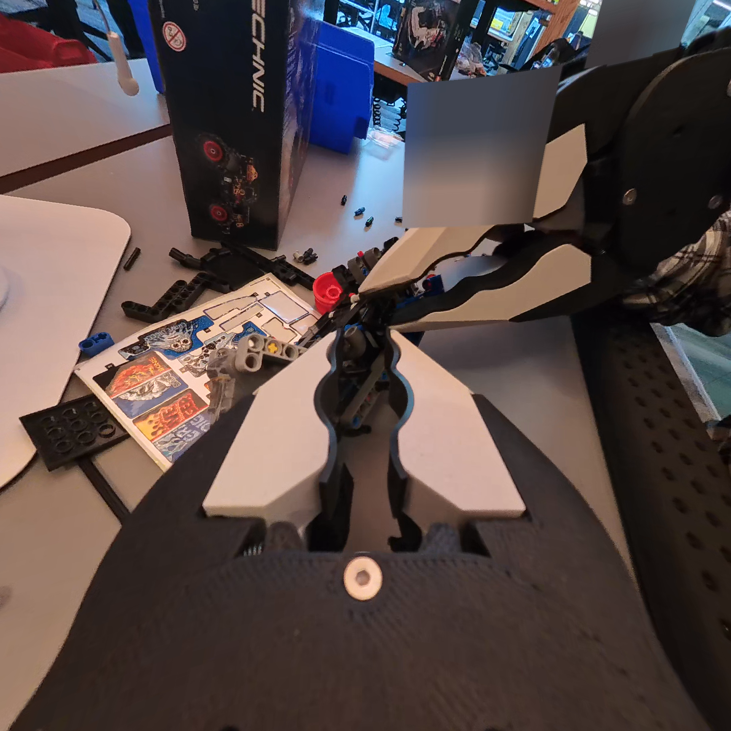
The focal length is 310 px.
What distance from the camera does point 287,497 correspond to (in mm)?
65

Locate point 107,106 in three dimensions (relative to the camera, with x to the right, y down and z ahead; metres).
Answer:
(-0.295, -0.297, 0.352)

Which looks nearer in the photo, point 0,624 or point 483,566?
point 483,566

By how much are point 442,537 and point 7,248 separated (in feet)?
1.000

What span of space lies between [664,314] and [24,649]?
525 millimetres

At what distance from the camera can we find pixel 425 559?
52mm

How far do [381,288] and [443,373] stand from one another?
0.178 feet

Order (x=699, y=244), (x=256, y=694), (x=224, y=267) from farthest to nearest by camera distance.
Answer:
(x=699, y=244), (x=224, y=267), (x=256, y=694)

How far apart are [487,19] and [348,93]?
248.6 centimetres

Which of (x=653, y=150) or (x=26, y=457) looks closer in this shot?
(x=653, y=150)

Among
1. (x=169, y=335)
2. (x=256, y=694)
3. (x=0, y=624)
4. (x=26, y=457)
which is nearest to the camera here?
(x=256, y=694)

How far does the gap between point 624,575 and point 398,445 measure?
0.047 m

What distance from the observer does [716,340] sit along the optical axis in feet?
7.239

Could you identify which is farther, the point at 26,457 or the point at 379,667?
the point at 26,457

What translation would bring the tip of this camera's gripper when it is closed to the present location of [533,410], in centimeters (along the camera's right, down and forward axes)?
(13.6, 5.2, 9.6)

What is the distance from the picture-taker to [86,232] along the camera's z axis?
226 millimetres

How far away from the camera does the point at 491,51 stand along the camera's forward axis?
3551 millimetres

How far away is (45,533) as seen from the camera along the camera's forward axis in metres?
0.128

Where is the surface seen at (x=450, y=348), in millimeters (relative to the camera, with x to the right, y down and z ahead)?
(74, -15, 264)

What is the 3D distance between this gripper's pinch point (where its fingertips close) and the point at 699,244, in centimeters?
33.2

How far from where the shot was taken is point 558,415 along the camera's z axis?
9.91 inches

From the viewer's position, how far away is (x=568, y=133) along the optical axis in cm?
11.2

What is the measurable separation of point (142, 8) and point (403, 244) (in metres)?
0.483

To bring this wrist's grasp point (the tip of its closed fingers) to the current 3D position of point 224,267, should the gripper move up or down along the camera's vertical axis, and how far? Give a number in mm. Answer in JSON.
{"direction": "up", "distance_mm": 63}

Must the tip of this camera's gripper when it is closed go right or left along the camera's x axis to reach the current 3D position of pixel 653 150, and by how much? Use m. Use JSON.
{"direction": "right", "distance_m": 0.109}

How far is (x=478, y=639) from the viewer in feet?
0.141

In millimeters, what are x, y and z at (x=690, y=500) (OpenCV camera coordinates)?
(218, 90, 206)
